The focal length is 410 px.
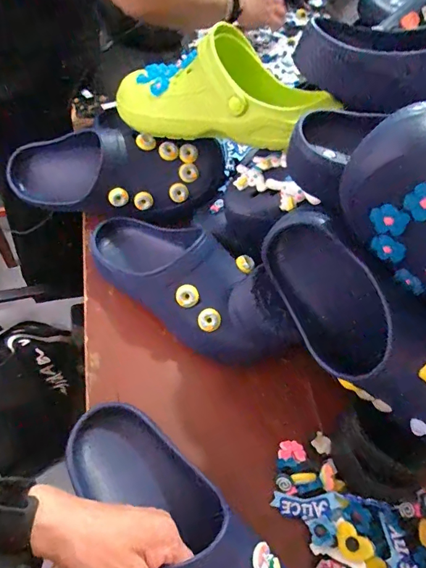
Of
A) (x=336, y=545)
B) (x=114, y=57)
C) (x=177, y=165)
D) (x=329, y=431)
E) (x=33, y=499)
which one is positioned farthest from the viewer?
(x=114, y=57)

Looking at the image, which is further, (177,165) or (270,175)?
(177,165)

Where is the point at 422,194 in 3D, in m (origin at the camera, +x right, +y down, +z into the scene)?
(0.131, -0.056, 0.259)

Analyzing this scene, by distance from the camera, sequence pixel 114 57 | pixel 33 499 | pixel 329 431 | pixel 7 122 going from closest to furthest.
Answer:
pixel 33 499
pixel 329 431
pixel 114 57
pixel 7 122

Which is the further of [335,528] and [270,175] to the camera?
[270,175]

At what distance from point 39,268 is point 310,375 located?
0.714 metres

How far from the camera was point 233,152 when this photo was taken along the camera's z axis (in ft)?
1.963

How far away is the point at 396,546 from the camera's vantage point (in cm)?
38.1

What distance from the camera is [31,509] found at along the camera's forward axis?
0.947 feet

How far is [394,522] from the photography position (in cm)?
39.4

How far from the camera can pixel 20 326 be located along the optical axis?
2.649 feet

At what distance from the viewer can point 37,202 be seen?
1.893 ft

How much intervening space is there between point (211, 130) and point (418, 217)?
272 millimetres

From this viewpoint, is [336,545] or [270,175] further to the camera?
[270,175]

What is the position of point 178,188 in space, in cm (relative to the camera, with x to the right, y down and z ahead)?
(-4.6, -12.5, 54.2)

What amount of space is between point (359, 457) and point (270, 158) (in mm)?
334

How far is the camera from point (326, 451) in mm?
425

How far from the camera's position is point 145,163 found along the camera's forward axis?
54.3 cm

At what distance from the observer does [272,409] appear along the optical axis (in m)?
0.450

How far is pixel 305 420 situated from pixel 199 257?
20.9 cm

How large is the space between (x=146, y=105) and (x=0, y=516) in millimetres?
424

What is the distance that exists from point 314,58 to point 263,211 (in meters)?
0.180

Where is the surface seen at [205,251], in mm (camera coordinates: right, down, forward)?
(-8, -36, 460)
